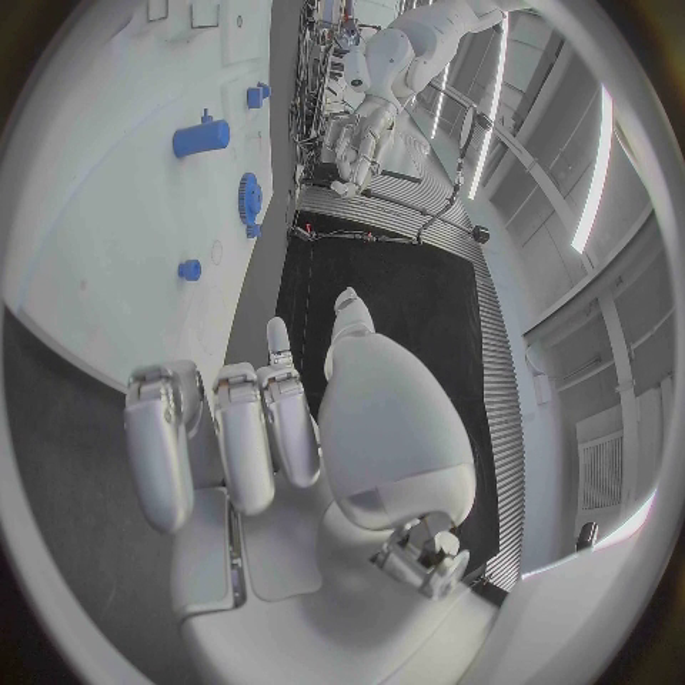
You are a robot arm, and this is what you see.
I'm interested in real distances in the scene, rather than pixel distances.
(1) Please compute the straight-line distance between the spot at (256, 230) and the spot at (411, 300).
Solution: around 79.3cm
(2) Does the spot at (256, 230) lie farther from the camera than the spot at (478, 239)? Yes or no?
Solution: no
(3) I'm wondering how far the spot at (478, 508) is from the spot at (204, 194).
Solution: around 130.9cm
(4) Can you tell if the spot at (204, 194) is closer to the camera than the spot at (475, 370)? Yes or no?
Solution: yes
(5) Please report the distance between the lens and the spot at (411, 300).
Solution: around 88.5cm
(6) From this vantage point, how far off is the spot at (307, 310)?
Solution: around 79.5cm
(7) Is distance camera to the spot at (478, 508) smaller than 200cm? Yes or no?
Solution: yes
